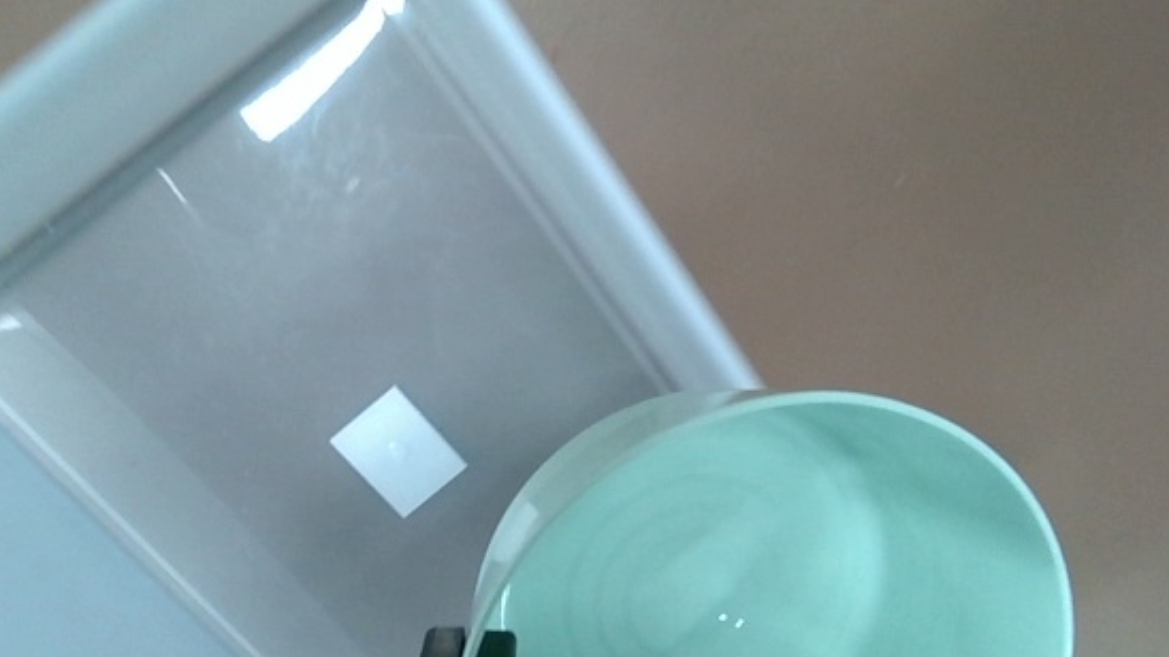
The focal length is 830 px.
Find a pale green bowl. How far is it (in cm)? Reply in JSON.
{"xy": [790, 591], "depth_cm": 19.4}
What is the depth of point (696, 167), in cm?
32.7
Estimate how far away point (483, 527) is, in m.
0.35
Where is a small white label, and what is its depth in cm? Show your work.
Position in the image: (395, 453)
Edge pixels: (361, 413), (435, 493)
Span in pixels = √((435 − 361)² + (493 − 413)²) = 109 px
Physical span ≈ 4.5 cm
Depth = focal length × physical span ÷ span in pixels = 830 × 4.5 ÷ 109 = 34.3 cm
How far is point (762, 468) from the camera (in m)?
0.19
